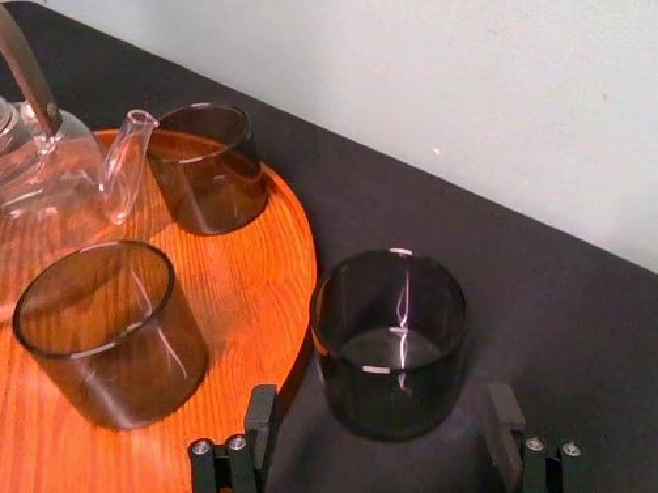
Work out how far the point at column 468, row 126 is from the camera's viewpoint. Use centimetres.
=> 34.6 centimetres.
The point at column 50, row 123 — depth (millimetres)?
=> 275 millimetres.
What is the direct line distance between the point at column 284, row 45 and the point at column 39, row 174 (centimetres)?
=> 23.1 centimetres.
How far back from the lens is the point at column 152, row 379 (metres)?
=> 0.228 metres.
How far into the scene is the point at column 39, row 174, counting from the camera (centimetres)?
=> 27.9 centimetres.
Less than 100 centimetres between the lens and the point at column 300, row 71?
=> Yes.
